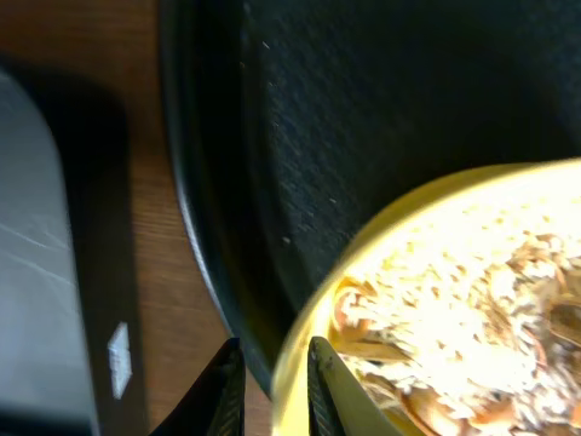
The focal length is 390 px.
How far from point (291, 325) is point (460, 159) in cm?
7.2

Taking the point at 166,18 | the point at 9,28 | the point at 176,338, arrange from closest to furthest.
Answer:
the point at 166,18, the point at 9,28, the point at 176,338

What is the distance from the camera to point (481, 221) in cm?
10.4

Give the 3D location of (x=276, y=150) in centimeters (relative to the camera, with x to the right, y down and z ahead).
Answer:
(-0.4, -2.0, 11.8)

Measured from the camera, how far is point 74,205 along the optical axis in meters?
0.099

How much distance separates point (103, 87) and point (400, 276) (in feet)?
0.349

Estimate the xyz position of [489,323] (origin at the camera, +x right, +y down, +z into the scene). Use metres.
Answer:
(0.055, 0.029, 0.110)

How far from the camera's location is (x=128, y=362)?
0.138 m

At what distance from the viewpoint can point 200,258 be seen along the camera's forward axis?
112 millimetres

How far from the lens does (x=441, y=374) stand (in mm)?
112

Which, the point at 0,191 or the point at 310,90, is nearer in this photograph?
the point at 310,90

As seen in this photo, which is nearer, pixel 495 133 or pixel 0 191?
pixel 495 133

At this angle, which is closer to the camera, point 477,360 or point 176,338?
point 477,360

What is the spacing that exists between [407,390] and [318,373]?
50 mm

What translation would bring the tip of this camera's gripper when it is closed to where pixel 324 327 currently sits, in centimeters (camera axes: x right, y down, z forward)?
(1.4, -0.2, 2.0)

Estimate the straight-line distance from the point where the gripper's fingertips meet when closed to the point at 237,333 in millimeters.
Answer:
26

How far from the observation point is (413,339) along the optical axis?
0.369ft

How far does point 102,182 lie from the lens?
0.376 ft

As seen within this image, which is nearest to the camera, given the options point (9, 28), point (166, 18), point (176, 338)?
point (166, 18)

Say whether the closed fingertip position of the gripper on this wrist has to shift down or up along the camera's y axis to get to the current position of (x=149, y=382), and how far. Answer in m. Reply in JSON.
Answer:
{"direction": "down", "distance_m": 0.035}

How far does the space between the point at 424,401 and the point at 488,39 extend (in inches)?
3.94

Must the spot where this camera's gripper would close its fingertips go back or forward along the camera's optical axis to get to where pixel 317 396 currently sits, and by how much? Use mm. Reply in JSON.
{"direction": "back", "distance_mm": 21}

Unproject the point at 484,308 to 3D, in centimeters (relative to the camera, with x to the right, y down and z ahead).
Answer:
(5.4, 2.5, 10.9)

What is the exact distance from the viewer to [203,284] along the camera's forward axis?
14.2cm

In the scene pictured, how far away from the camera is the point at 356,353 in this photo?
115mm

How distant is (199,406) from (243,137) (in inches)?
2.98
